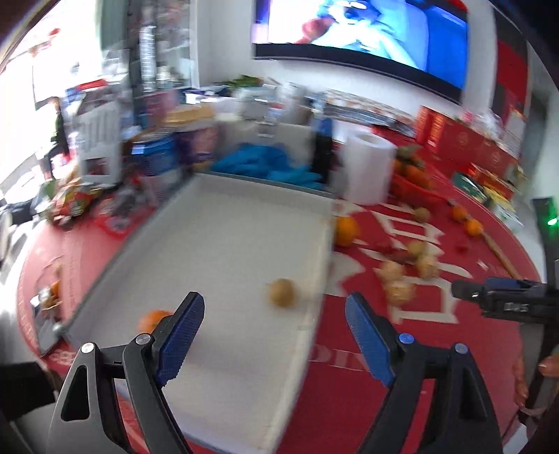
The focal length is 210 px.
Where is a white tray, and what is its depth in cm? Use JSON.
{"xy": [224, 224], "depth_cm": 26.9}
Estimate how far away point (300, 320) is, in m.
0.183
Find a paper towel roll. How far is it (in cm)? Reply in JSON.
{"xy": [370, 168], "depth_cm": 27.2}
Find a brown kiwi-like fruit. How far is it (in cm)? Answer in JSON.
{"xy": [281, 292], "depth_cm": 18.3}
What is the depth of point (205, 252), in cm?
23.6
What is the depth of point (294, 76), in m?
1.464
